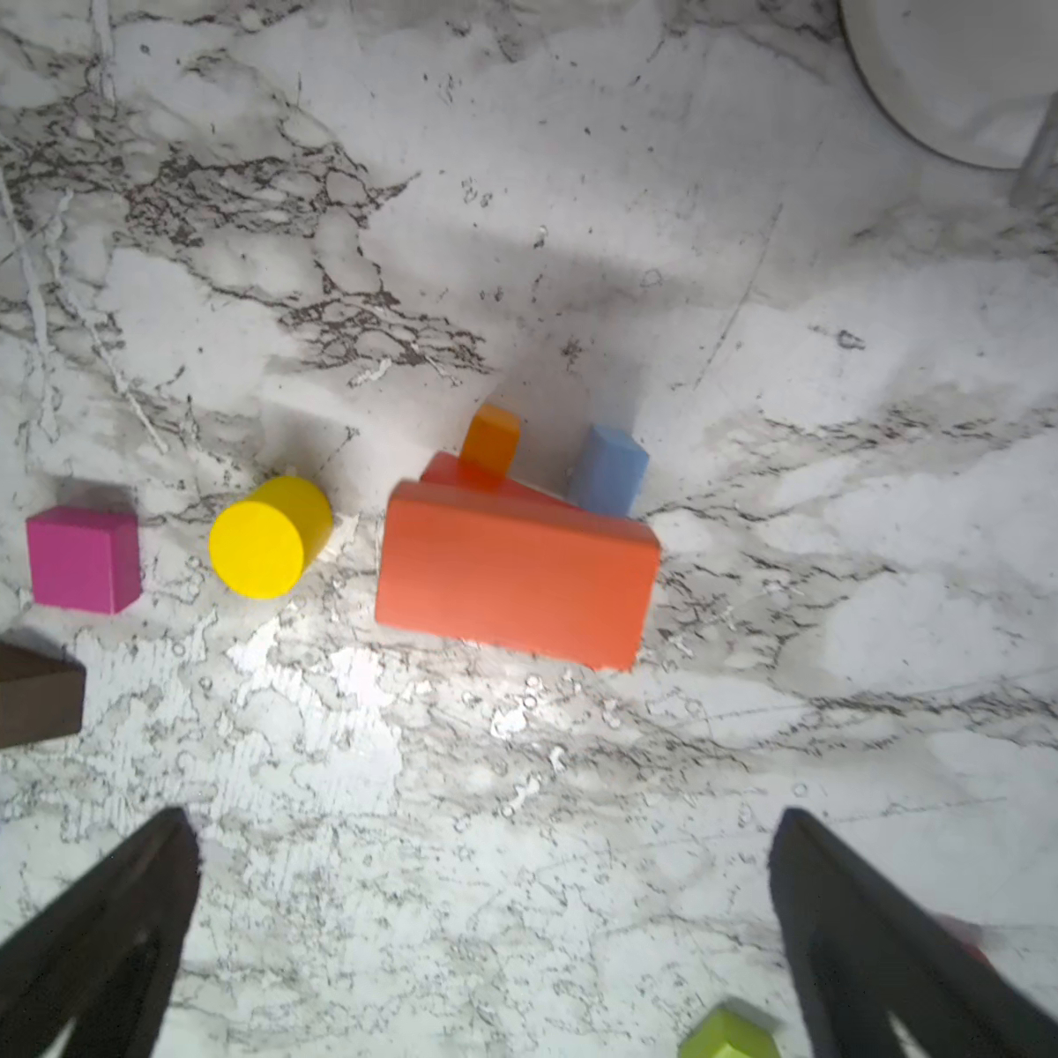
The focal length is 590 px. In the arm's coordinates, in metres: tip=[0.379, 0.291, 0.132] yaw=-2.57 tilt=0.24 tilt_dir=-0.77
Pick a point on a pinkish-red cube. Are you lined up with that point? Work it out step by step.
Pinkish-red cube: pixel (85, 563)
Spot straight below the gripper: (501, 578)
Error right in the image ≈ -0.140 m
Error up in the image ≈ 0.007 m
Image right, in the arm's axes = (cos(yaw), sin(yaw)) = (cos(-2.57), sin(-2.57)) = (-0.841, -0.541)
Image up, in the arm's axes = (-sin(yaw), cos(yaw)) = (0.541, -0.841)
Move = error right × image right + error up × image up = -0.140 × (-0.841, -0.541) + 0.007 × (0.541, -0.841) = (0.122, 0.070) m
Target = tip + move = (0.379, 0.291) + (0.122, 0.070) = (0.501, 0.361) m
Length of the move = √(0.122² + 0.070²) = 0.141 m
Lined up (within 0.02 m)? 0.141 ≥ 0.02, so no
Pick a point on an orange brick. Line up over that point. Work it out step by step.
Orange brick: pixel (521, 575)
Spot straight below the gripper: (501, 578)
Error right in the image ≈ 0.005 m
Error up in the image ≈ 0.029 m
Image right, in the arm's axes = (cos(yaw), sin(yaw)) = (cos(-2.57), sin(-2.57)) = (-0.841, -0.541)
Image up, in the arm's axes = (-sin(yaw), cos(yaw)) = (0.541, -0.841)
Move = error right × image right + error up × image up = 0.005 × (-0.841, -0.541) + 0.029 × (0.541, -0.841) = (0.011, -0.027) m
Target = tip + move = (0.379, 0.291) + (0.011, -0.027) = (0.390, 0.264) m
Length of the move = √(0.011² + (-0.027)²) = 0.029 m
Lined up to begin with (within 0.02 m)? 0.029 ≥ 0.02, so no
